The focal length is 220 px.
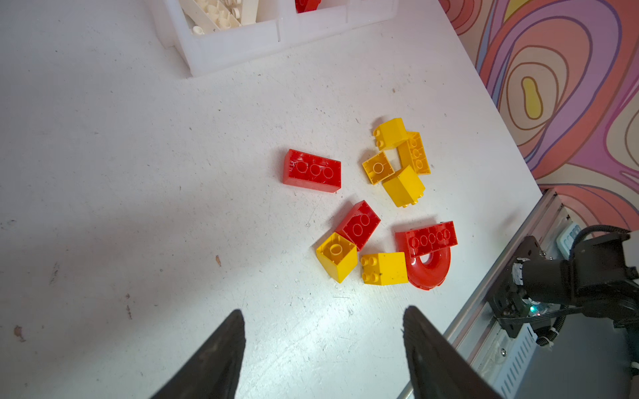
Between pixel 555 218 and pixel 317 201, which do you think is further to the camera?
pixel 555 218

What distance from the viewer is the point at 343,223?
0.831 feet

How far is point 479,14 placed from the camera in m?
0.55

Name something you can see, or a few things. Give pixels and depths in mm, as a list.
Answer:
- red arch (428, 255): 316 mm
- table (138, 173): 197 mm

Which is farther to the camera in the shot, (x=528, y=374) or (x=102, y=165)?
(x=528, y=374)

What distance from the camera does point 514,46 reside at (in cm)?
52.0

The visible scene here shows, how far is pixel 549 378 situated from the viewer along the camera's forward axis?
1.179 feet

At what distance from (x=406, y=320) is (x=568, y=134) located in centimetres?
68.6

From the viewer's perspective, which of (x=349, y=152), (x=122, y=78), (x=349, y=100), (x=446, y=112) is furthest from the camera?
(x=446, y=112)

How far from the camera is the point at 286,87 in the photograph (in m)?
0.29

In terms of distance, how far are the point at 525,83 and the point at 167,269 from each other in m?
0.76

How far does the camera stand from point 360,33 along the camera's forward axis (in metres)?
0.38

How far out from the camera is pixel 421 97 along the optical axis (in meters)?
0.41

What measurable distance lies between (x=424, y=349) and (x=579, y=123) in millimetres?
690

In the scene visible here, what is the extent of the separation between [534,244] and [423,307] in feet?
1.04

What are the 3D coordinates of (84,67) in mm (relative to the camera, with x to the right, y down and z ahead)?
(-211, -107, 199)

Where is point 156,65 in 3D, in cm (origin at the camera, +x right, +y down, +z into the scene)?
(-16.6, -12.3, 22.6)

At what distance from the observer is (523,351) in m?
0.35
